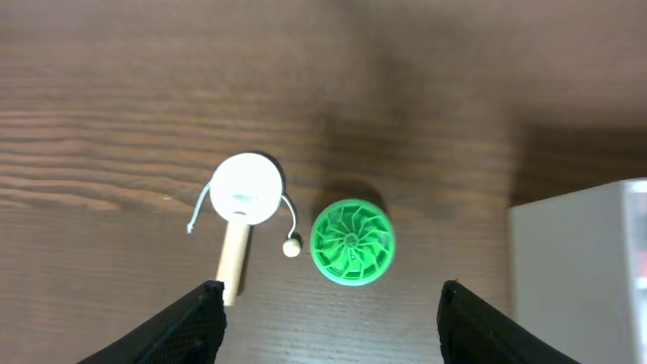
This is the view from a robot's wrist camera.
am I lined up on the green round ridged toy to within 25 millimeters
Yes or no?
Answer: No.
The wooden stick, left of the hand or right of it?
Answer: Left.
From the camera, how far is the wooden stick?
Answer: Around 216 millimeters.
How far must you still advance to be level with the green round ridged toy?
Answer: Around 94 millimeters.
